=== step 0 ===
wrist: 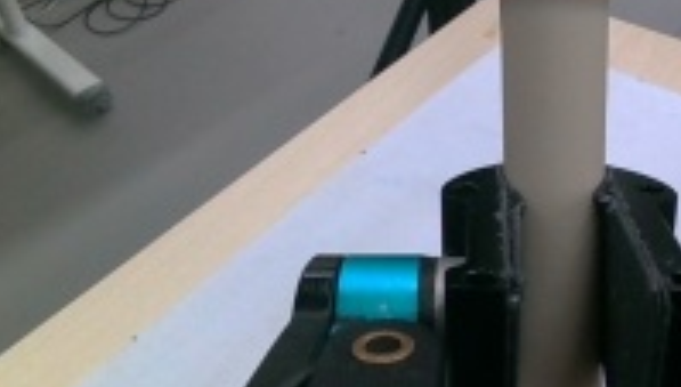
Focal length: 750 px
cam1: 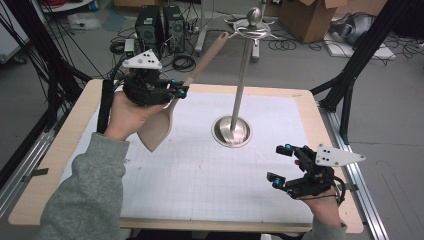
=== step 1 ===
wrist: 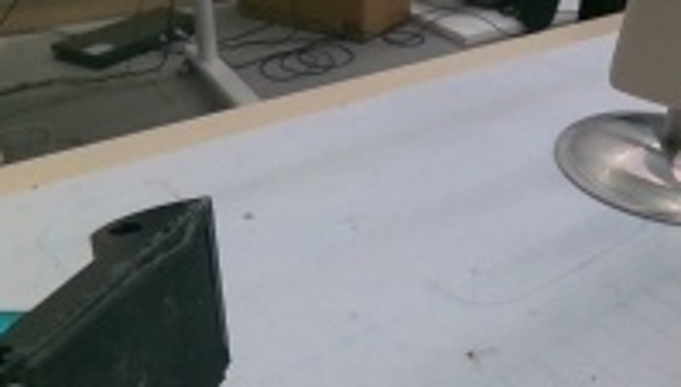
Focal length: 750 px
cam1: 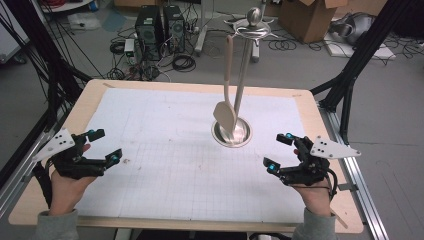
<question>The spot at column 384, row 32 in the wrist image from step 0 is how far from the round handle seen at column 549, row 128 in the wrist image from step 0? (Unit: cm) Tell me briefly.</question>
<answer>Around 183 centimeters.</answer>
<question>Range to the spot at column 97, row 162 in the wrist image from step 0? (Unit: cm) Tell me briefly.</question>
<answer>It's about 165 centimeters away.</answer>
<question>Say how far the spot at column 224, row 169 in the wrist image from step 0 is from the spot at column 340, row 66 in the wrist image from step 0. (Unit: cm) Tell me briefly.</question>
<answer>About 40 centimeters.</answer>
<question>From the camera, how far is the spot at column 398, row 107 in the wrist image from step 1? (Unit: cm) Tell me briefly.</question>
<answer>I'd estimate 53 centimeters.</answer>
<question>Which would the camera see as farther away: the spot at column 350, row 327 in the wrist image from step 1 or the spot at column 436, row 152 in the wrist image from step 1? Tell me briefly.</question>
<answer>The spot at column 436, row 152 in the wrist image from step 1 is more distant.</answer>
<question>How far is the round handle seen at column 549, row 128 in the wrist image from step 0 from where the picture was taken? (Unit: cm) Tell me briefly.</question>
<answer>Its depth is about 9 centimeters.</answer>
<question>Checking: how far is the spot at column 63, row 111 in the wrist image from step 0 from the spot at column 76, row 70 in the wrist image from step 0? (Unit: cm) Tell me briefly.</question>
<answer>My estimate is 10 centimeters.</answer>
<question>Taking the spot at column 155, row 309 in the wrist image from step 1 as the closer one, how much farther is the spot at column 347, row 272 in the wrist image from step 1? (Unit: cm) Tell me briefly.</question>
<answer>About 29 centimeters.</answer>
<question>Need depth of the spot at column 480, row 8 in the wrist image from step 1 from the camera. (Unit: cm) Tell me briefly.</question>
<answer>Maybe 266 centimeters.</answer>
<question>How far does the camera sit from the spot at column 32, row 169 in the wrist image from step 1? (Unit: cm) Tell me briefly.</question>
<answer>Depth: 47 centimeters.</answer>
